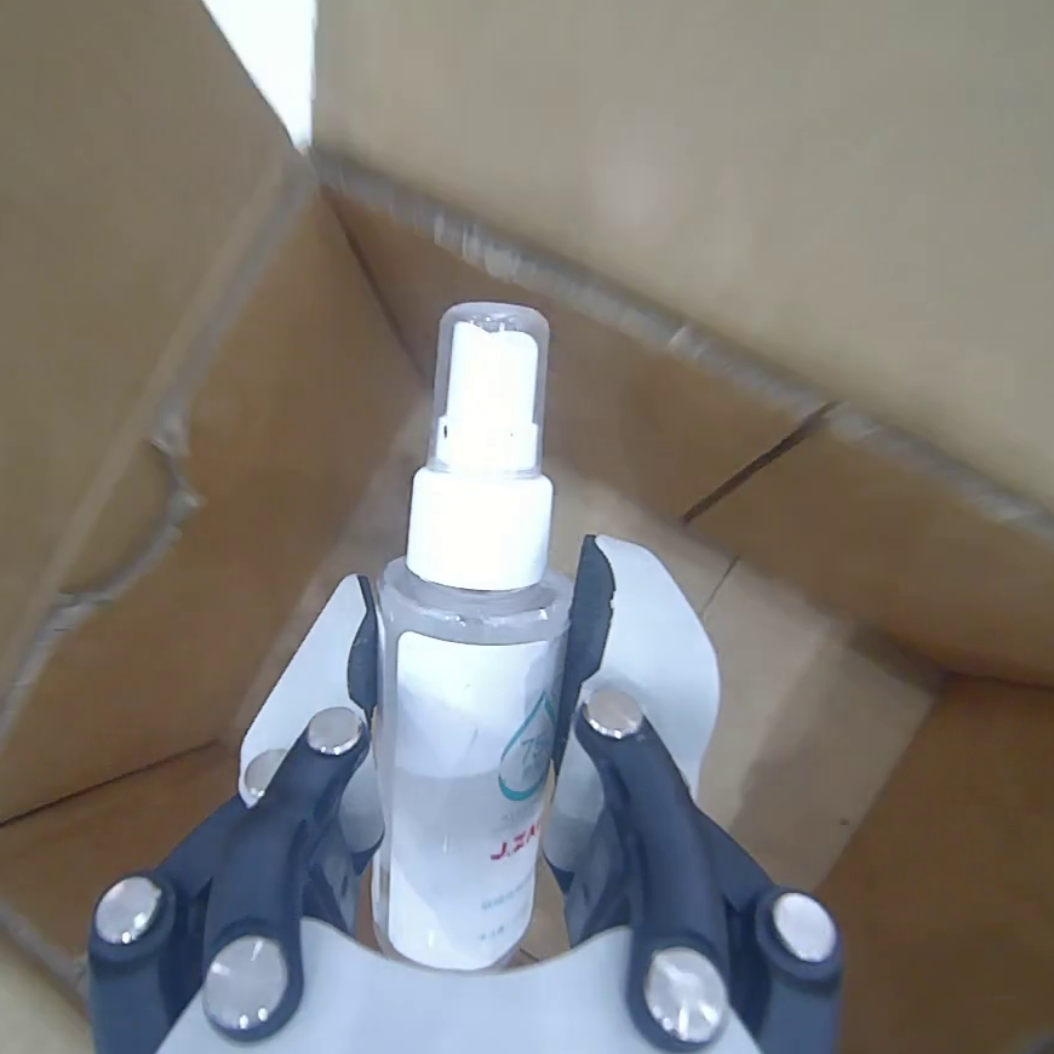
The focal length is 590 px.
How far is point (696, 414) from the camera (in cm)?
16.7
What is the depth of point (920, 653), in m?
0.26
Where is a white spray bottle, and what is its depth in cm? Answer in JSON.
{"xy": [476, 609], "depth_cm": 10.4}
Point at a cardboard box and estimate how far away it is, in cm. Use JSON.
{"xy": [78, 373], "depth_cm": 12.9}
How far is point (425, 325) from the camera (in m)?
0.21
